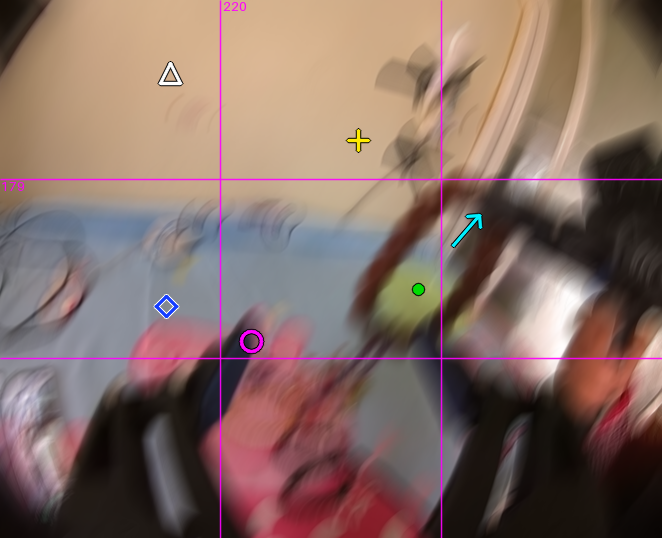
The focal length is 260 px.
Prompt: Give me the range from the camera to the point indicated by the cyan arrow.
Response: 114 millimeters.

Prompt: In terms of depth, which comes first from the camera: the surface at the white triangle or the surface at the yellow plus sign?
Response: The surface at the white triangle.

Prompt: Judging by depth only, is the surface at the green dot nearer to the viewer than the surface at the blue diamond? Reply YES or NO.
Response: NO.

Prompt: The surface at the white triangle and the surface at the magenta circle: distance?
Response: 414 millimeters.

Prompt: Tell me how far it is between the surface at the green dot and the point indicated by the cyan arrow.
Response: 426 millimeters.

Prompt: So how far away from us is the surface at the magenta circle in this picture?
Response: 107 millimeters.

